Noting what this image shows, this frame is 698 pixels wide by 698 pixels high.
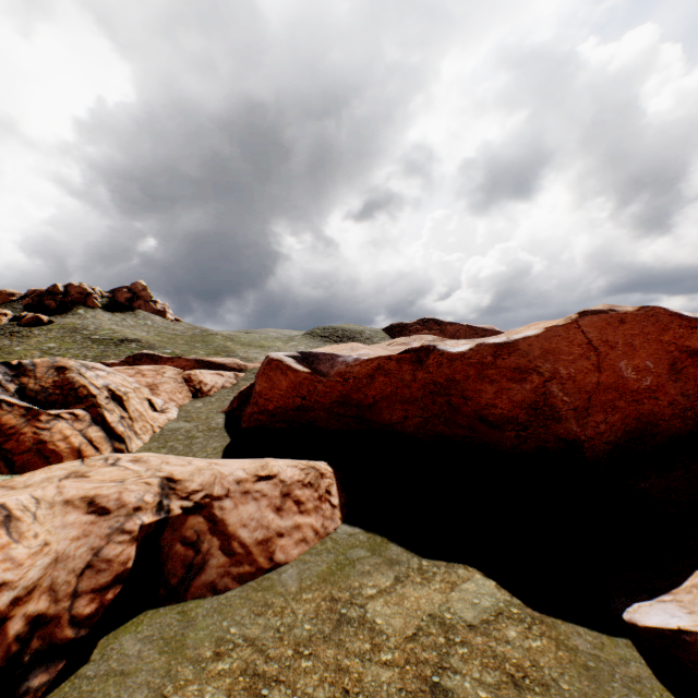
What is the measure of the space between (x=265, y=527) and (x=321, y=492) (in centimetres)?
304

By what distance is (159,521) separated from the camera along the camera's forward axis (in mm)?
11609

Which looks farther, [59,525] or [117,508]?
[117,508]

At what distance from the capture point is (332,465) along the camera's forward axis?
18047 mm

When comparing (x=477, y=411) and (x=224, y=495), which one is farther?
(x=477, y=411)

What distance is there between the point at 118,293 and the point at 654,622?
284 feet

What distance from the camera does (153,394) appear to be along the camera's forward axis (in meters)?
29.5

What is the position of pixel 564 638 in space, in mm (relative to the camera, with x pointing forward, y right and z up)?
(10008, 6177, -8303)

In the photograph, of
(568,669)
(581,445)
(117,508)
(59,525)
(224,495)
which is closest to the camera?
(568,669)

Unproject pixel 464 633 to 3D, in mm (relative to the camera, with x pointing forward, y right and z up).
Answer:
(10156, 3348, -8268)

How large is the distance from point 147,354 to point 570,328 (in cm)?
3969

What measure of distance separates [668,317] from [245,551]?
24.4 metres

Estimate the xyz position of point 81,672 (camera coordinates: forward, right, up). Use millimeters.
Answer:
(8578, -6581, -7948)

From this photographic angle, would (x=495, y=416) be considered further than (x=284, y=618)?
Yes

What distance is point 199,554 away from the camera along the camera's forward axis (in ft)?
38.9

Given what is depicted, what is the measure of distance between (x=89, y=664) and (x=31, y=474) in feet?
25.6

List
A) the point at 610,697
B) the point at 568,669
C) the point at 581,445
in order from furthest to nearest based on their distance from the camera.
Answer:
the point at 581,445, the point at 568,669, the point at 610,697

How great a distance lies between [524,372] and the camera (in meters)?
18.7

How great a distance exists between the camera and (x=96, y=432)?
19953mm

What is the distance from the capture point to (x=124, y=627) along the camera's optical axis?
32.3 ft

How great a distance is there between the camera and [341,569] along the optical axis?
1251cm

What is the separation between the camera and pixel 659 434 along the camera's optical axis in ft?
66.0

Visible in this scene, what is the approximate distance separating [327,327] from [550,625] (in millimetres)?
63604
